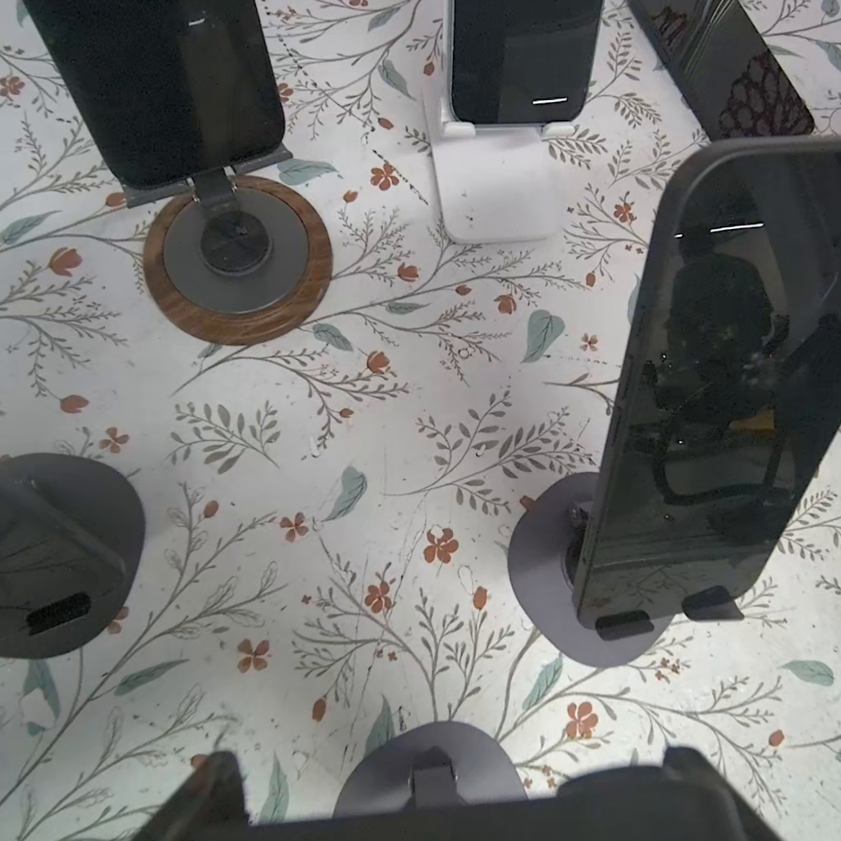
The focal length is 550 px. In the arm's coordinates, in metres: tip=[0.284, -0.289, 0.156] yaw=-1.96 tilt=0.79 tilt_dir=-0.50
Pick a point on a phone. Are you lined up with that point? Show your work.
Phone: at (456, 838)
Spot straight below the gripper: (451, 784)
Gap right in the picture ≈ -0.003 m
Gap up in the picture ≈ 0.001 m
Picture right, in the arm's axes = (cos(yaw), sin(yaw)) = (cos(-1.96), sin(-1.96)) = (-0.379, -0.925)
Picture up, in the arm's axes = (-sin(yaw), cos(yaw)) = (0.925, -0.379)
Move = gap right × picture right + gap up × picture up = -0.003 × (-0.379, -0.925) + 0.001 × (0.925, -0.379) = (0.002, 0.002) m
Target = tip + move = (0.284, -0.289) + (0.002, 0.002) = (0.286, -0.287) m
Length of the move = √(0.002² + 0.002²) = 0.003 m
Lined up (within 0.02 m)? 0.003 < 0.02, so yes
